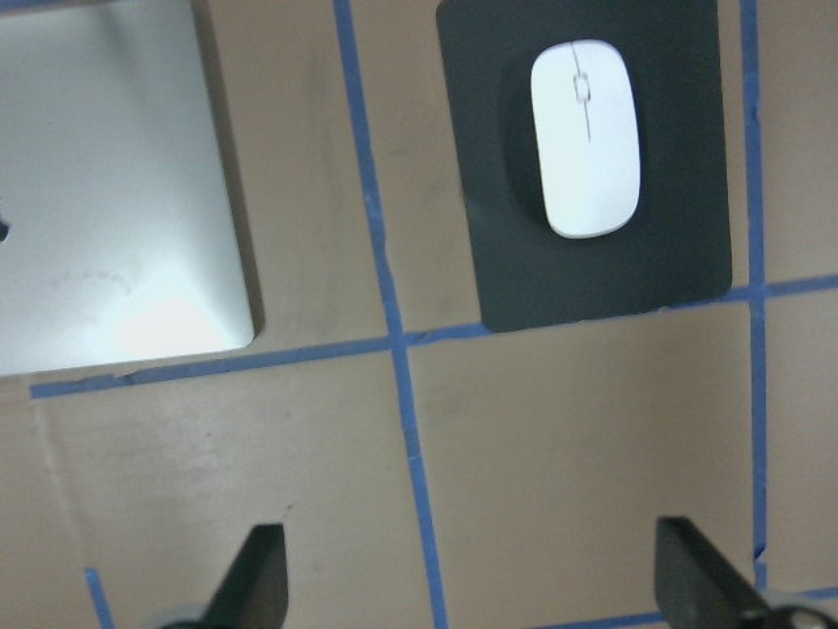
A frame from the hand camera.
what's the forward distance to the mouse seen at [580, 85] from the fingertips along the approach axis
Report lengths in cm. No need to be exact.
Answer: Around 20 cm forward.
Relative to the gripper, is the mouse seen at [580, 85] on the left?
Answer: no
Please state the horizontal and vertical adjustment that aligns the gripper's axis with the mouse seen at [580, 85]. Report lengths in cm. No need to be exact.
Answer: Go 8 cm right and 17 cm up.
